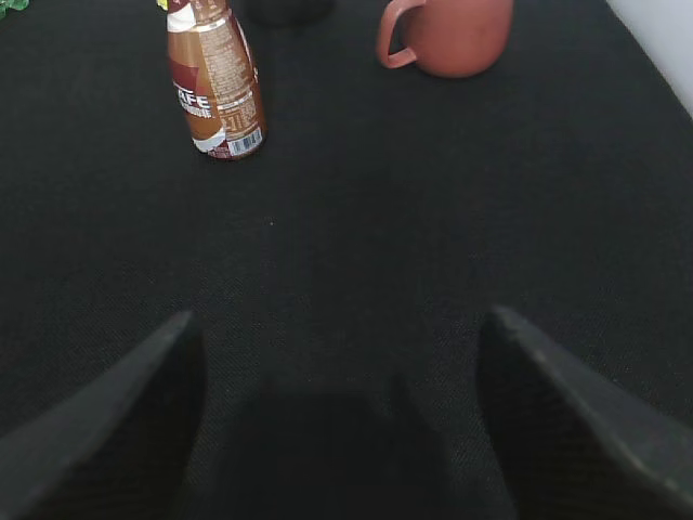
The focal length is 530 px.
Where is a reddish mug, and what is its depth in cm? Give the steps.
Pixel: (449, 36)
Edge pixels: (377, 39), (507, 39)
Apparent span = 507 - 377 = 130 px
Physical span ~ 8.4 cm
Distance from the camera = focal length * physical span / apparent span = 530 * 8.4 / 130 = 34.2 cm
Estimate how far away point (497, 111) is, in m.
0.338
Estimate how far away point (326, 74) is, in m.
0.371
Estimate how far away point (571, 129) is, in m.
0.324
